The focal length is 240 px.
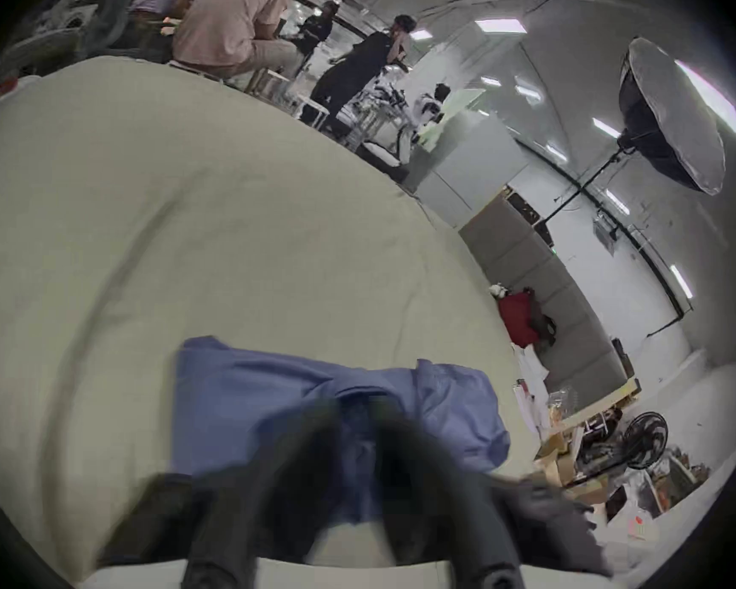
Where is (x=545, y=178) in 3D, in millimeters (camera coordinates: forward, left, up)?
(5233, -5121, 3317)

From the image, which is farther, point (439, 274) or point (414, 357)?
point (439, 274)

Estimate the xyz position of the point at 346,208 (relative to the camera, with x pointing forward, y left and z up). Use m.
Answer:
(0.474, 0.043, 0.175)

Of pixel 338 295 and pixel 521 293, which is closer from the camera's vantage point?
pixel 338 295

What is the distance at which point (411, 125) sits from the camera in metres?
2.382

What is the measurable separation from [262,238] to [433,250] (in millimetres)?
569

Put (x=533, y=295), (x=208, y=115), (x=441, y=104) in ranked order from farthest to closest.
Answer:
(x=441, y=104) → (x=533, y=295) → (x=208, y=115)

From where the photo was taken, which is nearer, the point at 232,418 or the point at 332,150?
the point at 232,418

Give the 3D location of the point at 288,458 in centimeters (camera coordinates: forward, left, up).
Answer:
(6.0, 2.4, -5.0)

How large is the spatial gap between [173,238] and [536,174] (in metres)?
8.190

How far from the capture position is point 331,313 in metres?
0.268

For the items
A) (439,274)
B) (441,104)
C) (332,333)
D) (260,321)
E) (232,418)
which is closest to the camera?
(232,418)

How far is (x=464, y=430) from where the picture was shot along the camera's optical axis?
9.90 inches

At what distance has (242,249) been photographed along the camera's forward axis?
0.762 feet

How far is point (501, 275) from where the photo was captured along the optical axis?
1050mm

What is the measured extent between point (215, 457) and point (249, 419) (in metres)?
0.037

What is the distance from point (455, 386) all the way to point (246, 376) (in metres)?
0.249

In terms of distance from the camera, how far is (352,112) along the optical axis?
3341 mm

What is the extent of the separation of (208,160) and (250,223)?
0.147 m

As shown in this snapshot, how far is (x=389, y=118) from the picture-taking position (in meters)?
2.981

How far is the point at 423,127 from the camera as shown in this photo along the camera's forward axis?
97.38 inches

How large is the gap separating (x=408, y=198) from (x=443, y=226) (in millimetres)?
265

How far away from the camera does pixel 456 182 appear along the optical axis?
3009 mm
